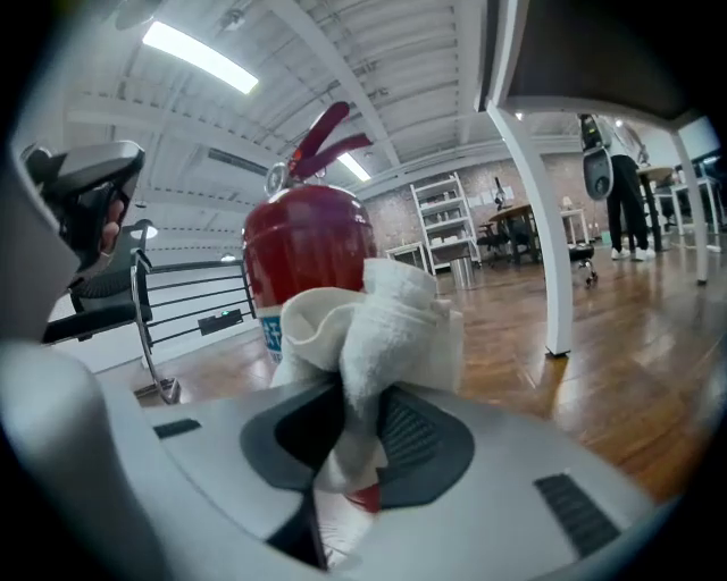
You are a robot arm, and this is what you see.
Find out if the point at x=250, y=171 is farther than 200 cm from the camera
Yes
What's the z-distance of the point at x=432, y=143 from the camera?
About 320.8 cm
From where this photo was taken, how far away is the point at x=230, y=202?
About 340.5 cm
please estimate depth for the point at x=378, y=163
About 378.4 cm
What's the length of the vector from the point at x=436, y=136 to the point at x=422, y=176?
About 103.1 cm
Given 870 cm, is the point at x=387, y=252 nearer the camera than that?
Yes
